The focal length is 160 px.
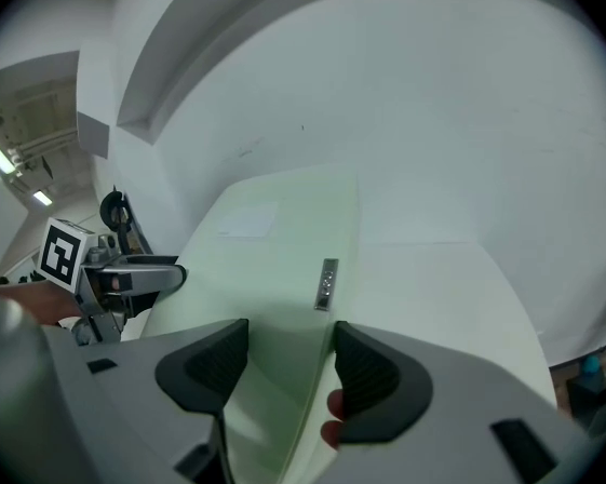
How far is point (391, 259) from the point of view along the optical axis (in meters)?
0.306

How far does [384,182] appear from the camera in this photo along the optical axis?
296 mm

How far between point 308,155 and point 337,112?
10.5 cm

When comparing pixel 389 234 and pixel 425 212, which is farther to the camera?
pixel 389 234

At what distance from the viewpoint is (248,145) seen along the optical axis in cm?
37.2

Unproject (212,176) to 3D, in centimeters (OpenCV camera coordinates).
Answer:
(-30.0, -21.8, 47.5)

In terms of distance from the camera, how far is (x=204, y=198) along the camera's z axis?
1.777 feet

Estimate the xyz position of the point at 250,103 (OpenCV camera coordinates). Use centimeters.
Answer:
(-12.5, -33.8, 31.3)

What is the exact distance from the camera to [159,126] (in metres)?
0.472

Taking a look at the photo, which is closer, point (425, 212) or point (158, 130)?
point (425, 212)

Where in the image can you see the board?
(264, 261)

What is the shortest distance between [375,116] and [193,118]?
538 mm

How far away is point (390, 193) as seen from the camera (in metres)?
0.301

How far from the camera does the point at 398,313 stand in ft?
0.672

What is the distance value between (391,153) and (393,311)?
27.3 cm

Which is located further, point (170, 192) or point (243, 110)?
point (170, 192)

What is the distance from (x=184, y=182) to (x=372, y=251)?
2.374ft

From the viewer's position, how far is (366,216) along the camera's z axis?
344mm
